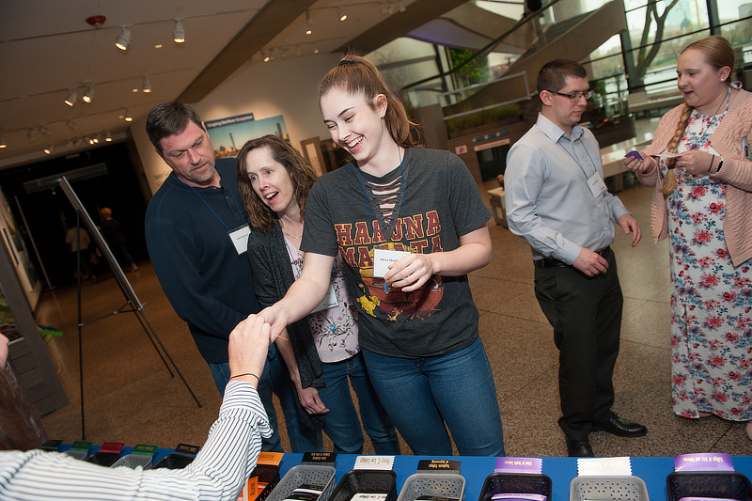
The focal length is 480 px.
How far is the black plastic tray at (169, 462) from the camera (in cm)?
149.9
